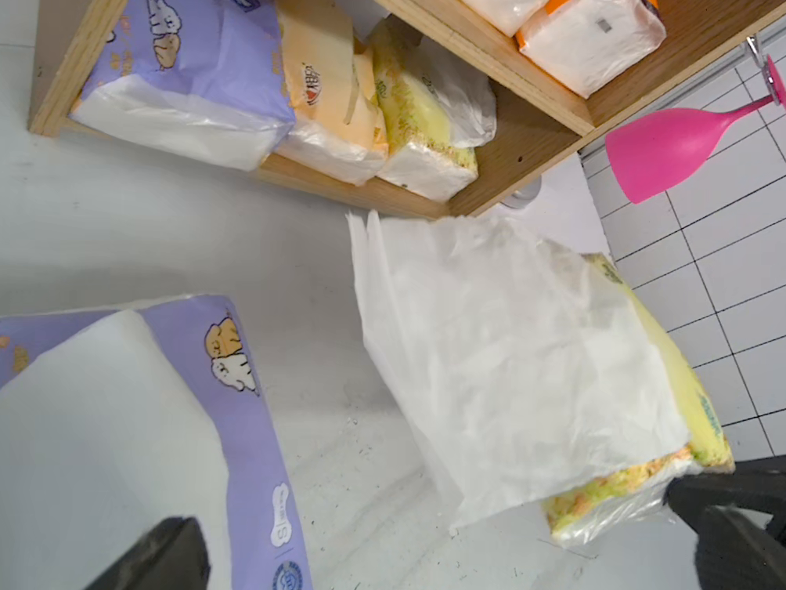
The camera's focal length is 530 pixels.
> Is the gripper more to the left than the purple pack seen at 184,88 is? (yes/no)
no
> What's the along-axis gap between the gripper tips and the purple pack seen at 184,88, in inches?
Approximately 8.1 in.
